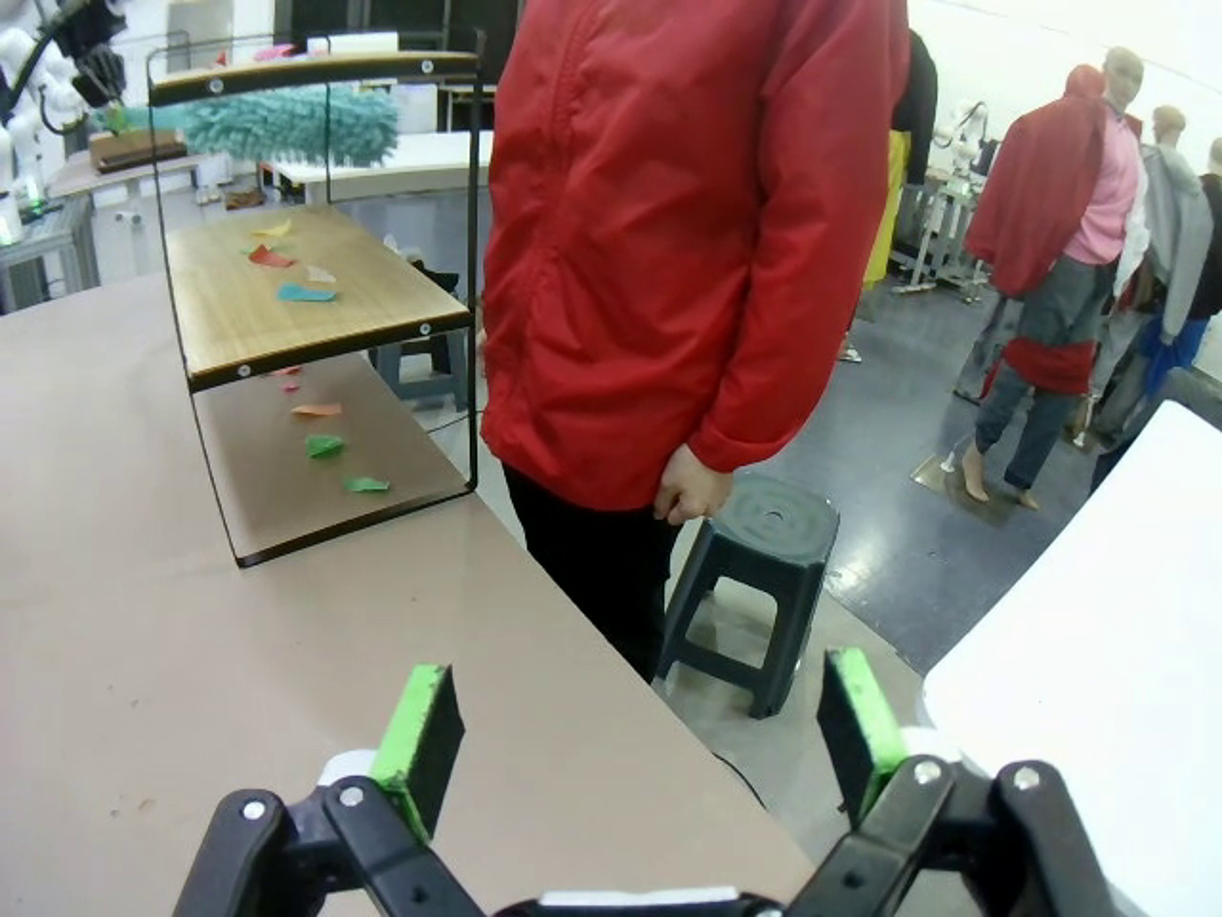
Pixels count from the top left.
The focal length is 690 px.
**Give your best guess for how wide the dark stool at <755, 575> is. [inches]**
10.7 in.

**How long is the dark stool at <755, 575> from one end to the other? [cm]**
43.0 cm.

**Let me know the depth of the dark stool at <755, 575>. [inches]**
49.9 in.

